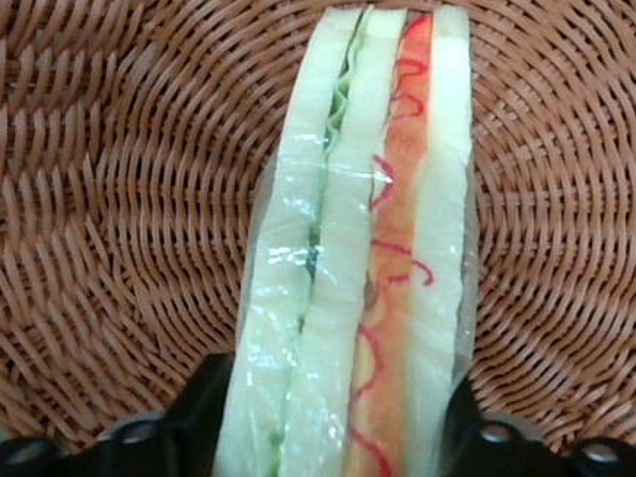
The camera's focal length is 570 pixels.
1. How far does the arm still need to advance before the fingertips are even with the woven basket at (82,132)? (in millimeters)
53 mm
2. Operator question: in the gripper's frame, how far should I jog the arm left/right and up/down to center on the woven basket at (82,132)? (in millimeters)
95 mm to the left; 69 mm up
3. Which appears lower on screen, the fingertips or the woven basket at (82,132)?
the fingertips
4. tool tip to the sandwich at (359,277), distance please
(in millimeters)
48 mm
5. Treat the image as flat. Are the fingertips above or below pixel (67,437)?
above
